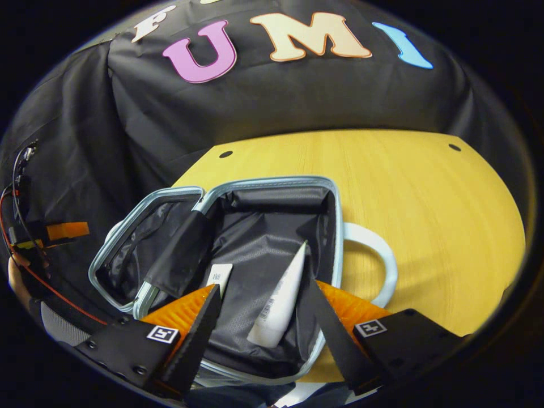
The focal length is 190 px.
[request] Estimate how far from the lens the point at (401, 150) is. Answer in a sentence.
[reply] The camera sees the point at (401, 150) at a depth of 0.436 meters.
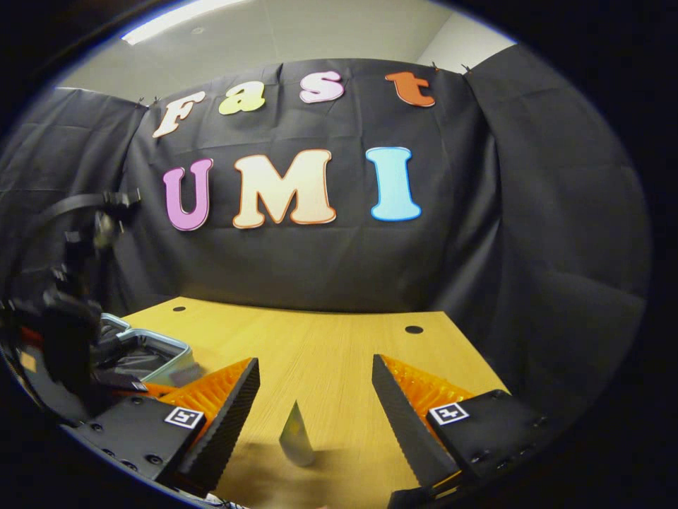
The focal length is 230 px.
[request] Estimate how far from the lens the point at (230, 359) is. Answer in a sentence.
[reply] The camera sees the point at (230, 359) at a depth of 0.433 meters.
